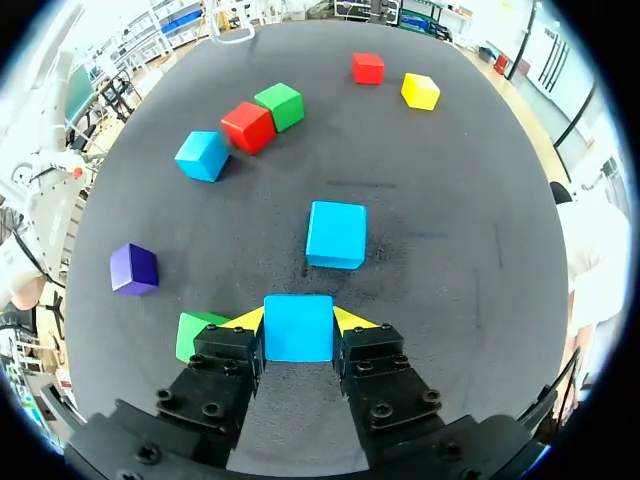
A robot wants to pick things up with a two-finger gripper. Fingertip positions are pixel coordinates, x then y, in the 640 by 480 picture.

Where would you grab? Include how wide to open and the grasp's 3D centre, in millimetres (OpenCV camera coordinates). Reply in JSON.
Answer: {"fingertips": [[239, 156], [308, 106]], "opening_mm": 80, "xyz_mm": [-26, -89, 164]}

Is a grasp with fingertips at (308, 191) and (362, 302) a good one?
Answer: Yes

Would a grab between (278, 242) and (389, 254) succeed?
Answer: Yes

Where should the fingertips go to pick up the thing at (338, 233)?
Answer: [[292, 237], [377, 246]]

